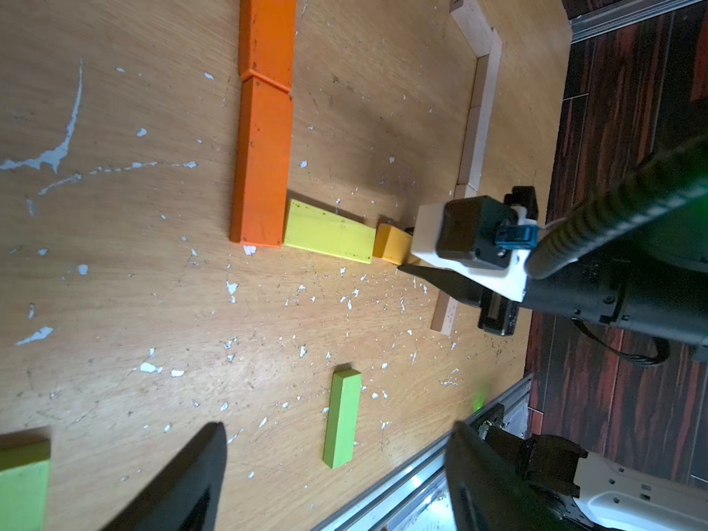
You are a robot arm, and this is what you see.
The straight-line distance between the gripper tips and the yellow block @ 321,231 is 14.4 cm.
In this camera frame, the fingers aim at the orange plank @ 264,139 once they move up.
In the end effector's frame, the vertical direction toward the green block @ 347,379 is down.
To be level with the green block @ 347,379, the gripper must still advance 12.7 cm.
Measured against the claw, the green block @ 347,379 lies right.
